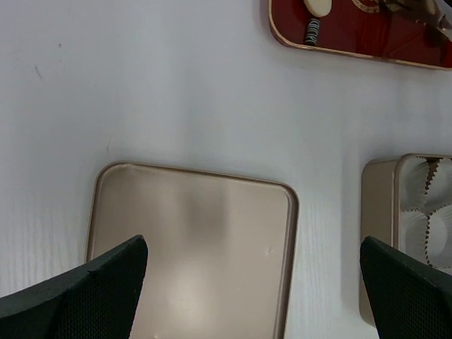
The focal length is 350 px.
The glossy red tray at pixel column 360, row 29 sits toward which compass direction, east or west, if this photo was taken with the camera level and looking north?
east
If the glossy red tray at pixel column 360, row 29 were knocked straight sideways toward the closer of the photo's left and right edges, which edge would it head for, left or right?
right
